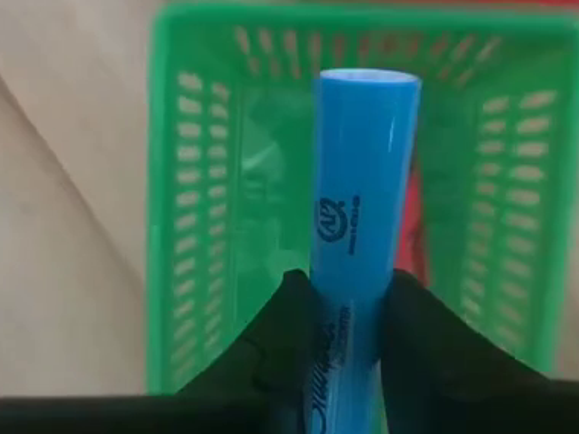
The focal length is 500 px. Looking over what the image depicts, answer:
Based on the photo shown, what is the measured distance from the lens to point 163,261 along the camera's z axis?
0.462 ft

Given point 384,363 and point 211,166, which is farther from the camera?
point 211,166

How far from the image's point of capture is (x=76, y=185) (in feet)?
0.654

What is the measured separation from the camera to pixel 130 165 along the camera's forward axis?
0.196 metres

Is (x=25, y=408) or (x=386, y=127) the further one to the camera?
(x=386, y=127)

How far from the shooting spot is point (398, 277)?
100 millimetres

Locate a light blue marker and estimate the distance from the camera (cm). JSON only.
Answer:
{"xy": [360, 185], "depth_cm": 8.2}

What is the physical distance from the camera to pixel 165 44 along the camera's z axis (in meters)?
0.129

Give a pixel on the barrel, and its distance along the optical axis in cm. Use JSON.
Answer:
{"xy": [340, 332], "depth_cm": 9.1}

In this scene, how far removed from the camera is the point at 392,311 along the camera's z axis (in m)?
0.085

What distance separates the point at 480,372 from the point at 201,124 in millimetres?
118

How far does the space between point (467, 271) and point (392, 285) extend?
10.4cm

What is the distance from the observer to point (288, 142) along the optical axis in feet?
0.614

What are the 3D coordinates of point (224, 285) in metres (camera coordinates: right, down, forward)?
(-0.025, 0.026, 0.190)

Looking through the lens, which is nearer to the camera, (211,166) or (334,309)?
(334,309)

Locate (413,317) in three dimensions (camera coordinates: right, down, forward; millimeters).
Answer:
(20, 16, 80)

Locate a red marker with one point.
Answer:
[413,223]

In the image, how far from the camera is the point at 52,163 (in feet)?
0.653

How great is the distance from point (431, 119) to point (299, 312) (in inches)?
4.82
